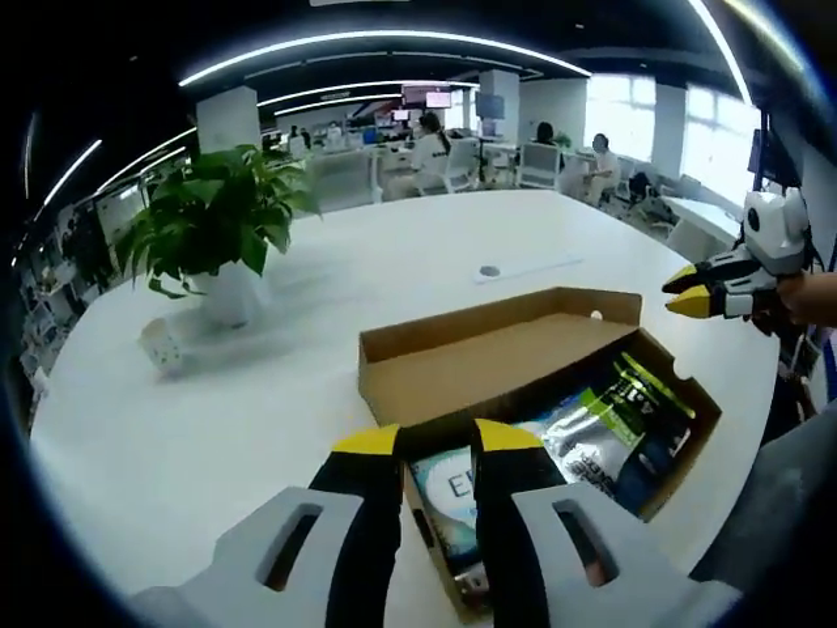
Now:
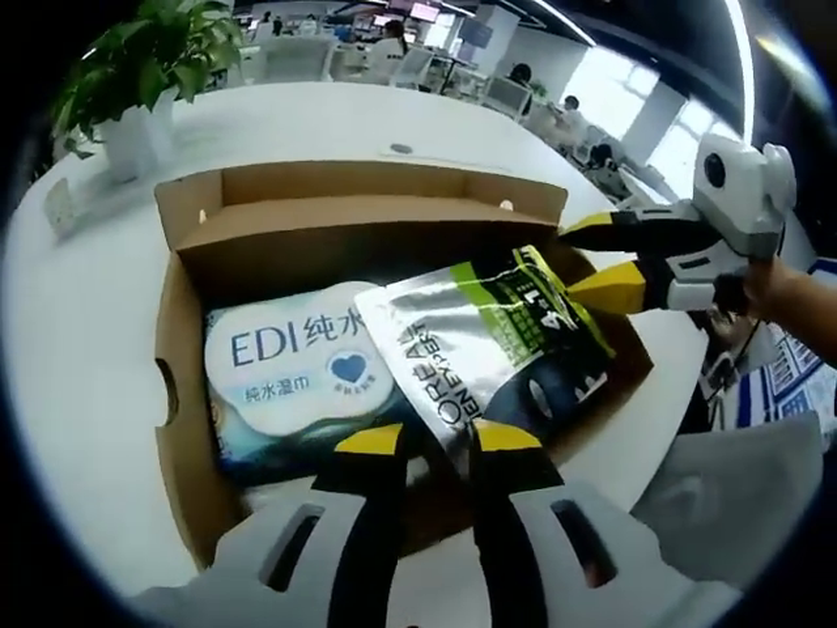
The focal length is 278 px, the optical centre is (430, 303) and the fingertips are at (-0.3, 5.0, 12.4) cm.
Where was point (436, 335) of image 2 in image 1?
[580, 444]
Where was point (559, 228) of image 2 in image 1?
[640, 330]
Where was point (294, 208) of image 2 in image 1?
[432, 358]
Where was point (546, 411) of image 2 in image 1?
[652, 470]
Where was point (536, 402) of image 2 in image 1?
[645, 466]
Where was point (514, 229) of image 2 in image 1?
[612, 347]
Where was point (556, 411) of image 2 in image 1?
[658, 468]
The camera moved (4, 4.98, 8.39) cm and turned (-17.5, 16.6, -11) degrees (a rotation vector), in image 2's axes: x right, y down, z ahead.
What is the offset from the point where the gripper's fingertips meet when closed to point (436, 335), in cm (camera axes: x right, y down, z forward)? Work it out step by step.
Same point in image 1: (580, 444)
Lens distortion: too large to triangulate
Depth ~ 14.7 cm
Right of the camera = (x - centre x) * depth / focal length = (436 - 430) * 14.7 / 278 = 0.3 cm
Down from the camera = (y - centre y) * depth / focal length = (335 - 303) * 14.7 / 278 = 1.7 cm
Offset = (right, down, depth) - fingertips = (0.3, 1.7, 14.7) - (-0.3, 5.0, 12.4) = (0.6, -3.3, 2.3) cm
Between the fingers? no
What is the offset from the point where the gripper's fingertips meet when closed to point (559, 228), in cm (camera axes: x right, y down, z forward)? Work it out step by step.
Same point in image 1: (640, 330)
Lens distortion: too large to triangulate
Depth ~ 22.6 cm
Right of the camera ~ 11.6 cm
Down from the camera ~ -6.7 cm
Offset = (right, down, depth) - fingertips = (11.6, -6.7, 22.6) - (-0.3, 5.0, 12.4) = (11.9, -11.7, 10.2) cm
Between the fingers? no
